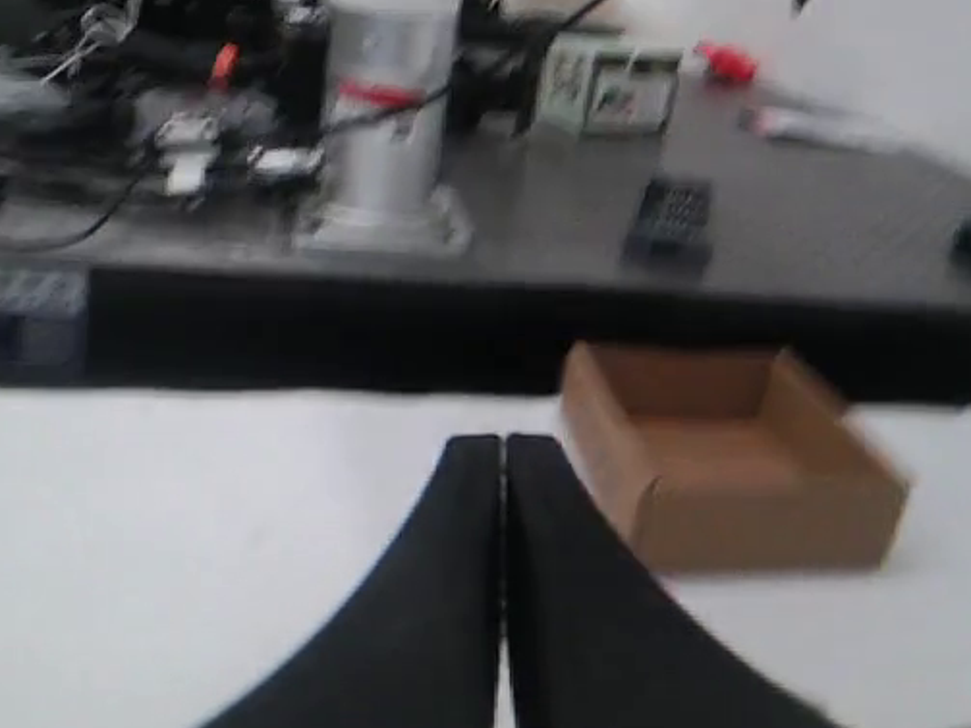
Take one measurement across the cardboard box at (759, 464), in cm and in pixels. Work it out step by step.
Actual span ≈ 16.9 cm
Opposite edges: (582, 456), (894, 471)
Span in the image = √((894 - 582)² + (471 - 456)²) = 312 px
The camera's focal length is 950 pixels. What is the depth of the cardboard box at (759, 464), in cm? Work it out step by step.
Depth = focal length × actual span / span in the image = 950 × 16.9 / 312 = 51.5 cm
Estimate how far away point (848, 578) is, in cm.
49.0
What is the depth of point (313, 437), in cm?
54.2
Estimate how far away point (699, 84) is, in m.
1.681
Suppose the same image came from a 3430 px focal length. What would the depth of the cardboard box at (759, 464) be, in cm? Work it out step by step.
Depth = focal length × actual span / span in the image = 3430 × 16.9 / 312 = 185.8 cm
